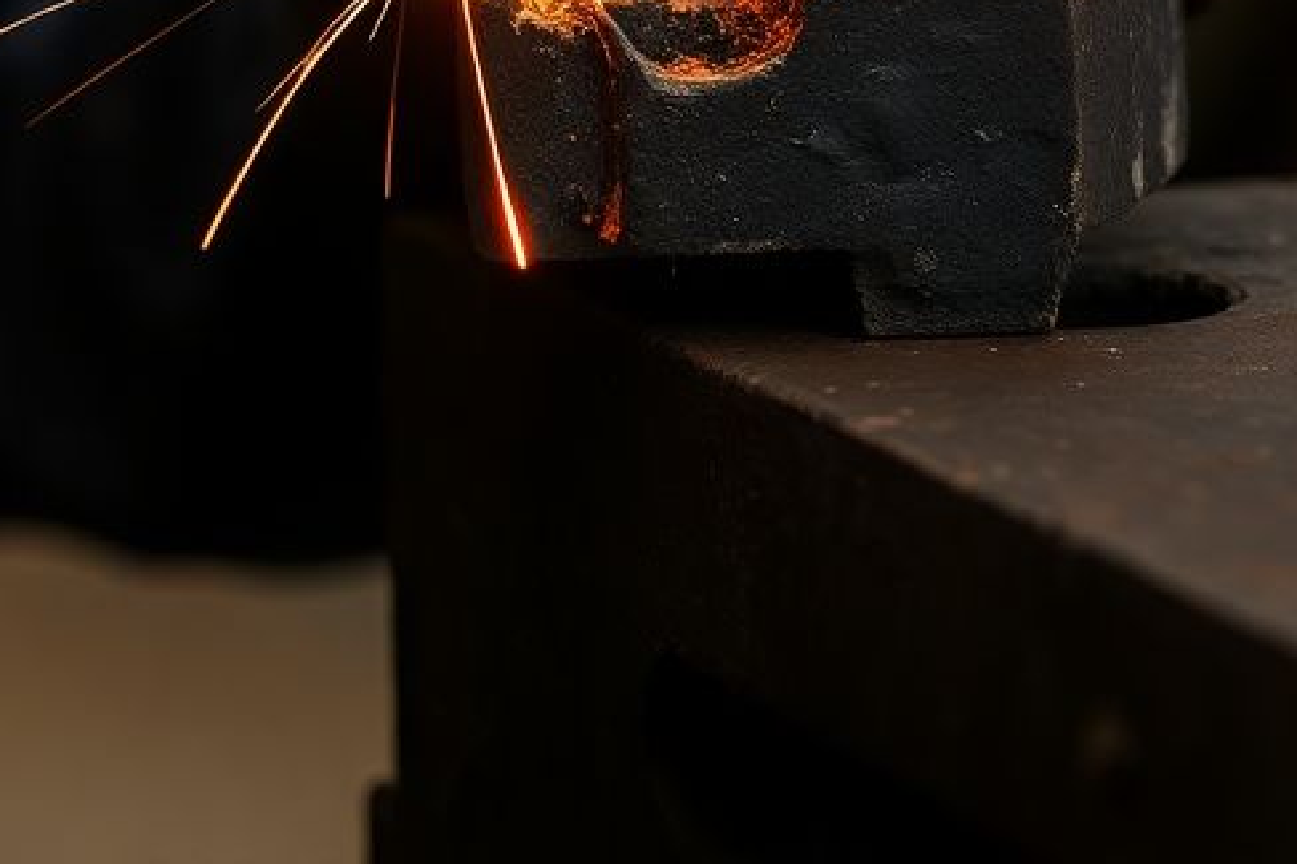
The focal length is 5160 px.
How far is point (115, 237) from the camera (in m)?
1.230
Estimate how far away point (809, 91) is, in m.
0.864
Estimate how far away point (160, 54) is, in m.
1.202
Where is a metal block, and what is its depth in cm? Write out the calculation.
Position in the image: (846, 78)
Opposite edges: (498, 107), (1184, 57)
Apparent size = √((1184 − 498)² + (107 − 57)²) = 688 px
True size ≈ 11.6 cm
Distance from the camera = focal length × true size / apparent size = 5160 × 11.6 / 688 = 87.0 cm
